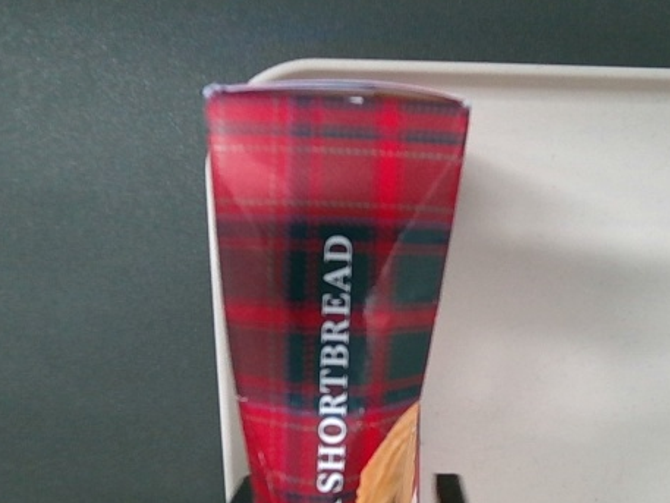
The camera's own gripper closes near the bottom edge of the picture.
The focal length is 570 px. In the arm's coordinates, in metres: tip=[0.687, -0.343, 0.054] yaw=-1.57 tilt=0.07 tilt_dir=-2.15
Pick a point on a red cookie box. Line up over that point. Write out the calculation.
Red cookie box: pixel (333, 321)
Going straight down, the gripper lands at: (347, 437)
Gap right in the image ≈ 0.000 m
Gap up in the image ≈ 0.067 m
Image right, in the arm's axes = (cos(yaw), sin(yaw)) = (cos(-1.57), sin(-1.57)) = (0.001, -1.000)
Image up, in the arm's axes = (-sin(yaw), cos(yaw)) = (1.000, 0.001)
Move = gap right × image right + gap up × image up = 0.000 × (0.001, -1.000) + 0.067 × (1.000, 0.001) = (0.067, 0.000) m
Goal = tip + move = (0.687, -0.343) + (0.067, 0.000) = (0.754, -0.343) m
Distance to move = √(0.067² + 0.000²) = 0.067 m
Lined up before the move (within 0.02 m)? 0.067 ≥ 0.02, so no
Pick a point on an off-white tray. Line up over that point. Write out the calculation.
Off-white tray: pixel (648, 321)
Going straight down, the gripper lands at: (347, 437)
Gap right in the image ≈ 0.108 m
Gap up in the image ≈ 0.040 m
Image right, in the arm's axes = (cos(yaw), sin(yaw)) = (cos(-1.57), sin(-1.57)) = (0.001, -1.000)
Image up, in the arm's axes = (-sin(yaw), cos(yaw)) = (1.000, 0.001)
Move = gap right × image right + gap up × image up = 0.108 × (0.001, -1.000) + 0.040 × (1.000, 0.001) = (0.040, -0.108) m
Goal = tip + move = (0.687, -0.343) + (0.040, -0.108) = (0.727, -0.451) m
Distance to move = √(0.040² + (-0.108)²) = 0.115 m
Lined up before the move (within 0.02 m)? 0.115 ≥ 0.02, so no
